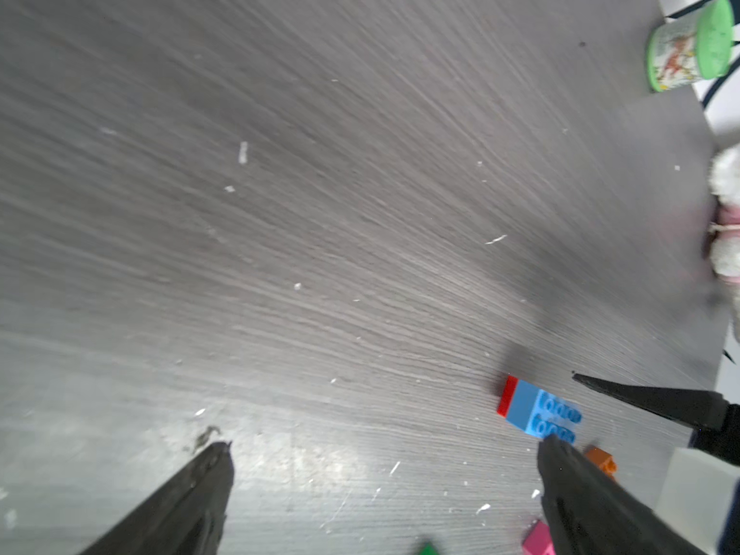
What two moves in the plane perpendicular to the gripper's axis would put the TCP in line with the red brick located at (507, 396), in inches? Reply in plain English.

Shift 4.0 inches to the right and 4.4 inches down.

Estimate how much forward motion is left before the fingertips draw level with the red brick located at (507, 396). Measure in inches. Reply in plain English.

Around 5.2 inches to go.

